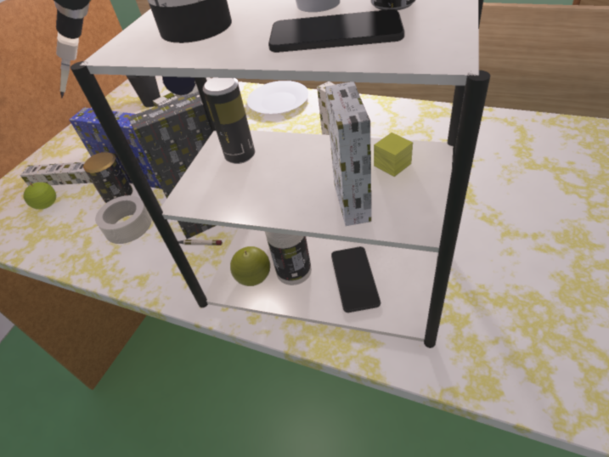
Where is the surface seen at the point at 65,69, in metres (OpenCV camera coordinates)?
(-0.578, -0.386, 1.047)

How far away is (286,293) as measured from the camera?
0.813m

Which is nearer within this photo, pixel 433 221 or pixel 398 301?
pixel 433 221

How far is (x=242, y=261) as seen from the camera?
31.13 inches

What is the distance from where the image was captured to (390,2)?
479 millimetres

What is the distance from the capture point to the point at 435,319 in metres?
0.649

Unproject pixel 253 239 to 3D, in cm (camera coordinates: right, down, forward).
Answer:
(-10.9, 2.3, 92.0)

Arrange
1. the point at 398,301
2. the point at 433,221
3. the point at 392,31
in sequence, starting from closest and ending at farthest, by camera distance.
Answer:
the point at 392,31, the point at 433,221, the point at 398,301

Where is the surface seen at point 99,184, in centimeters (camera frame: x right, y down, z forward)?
(-48.1, -10.3, 101.8)

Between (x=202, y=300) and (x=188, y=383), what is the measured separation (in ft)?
3.301

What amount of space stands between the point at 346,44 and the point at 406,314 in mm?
483

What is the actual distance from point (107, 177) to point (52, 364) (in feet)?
3.907

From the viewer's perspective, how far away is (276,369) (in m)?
1.660

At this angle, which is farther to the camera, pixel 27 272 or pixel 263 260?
pixel 27 272

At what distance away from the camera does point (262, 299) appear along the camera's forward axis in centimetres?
81.1

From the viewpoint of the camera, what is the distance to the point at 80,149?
1.259m

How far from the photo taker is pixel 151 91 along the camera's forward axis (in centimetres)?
134.5

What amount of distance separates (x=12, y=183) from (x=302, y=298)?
916 millimetres

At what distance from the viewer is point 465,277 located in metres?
0.801

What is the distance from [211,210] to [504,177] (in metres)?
0.689

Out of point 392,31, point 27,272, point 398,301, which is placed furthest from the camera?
point 27,272

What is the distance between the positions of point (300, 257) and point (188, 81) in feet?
2.129
